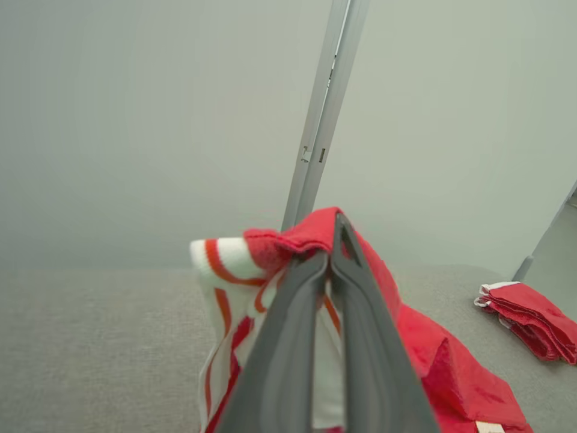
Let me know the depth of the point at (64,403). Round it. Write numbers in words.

nine inches

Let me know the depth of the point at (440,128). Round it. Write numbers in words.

twenty-nine inches

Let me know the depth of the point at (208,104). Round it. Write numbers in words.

twenty-three inches

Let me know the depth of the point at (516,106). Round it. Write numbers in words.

thirty-one inches

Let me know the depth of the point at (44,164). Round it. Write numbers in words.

twenty-two inches

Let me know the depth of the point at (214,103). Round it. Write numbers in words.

twenty-three inches

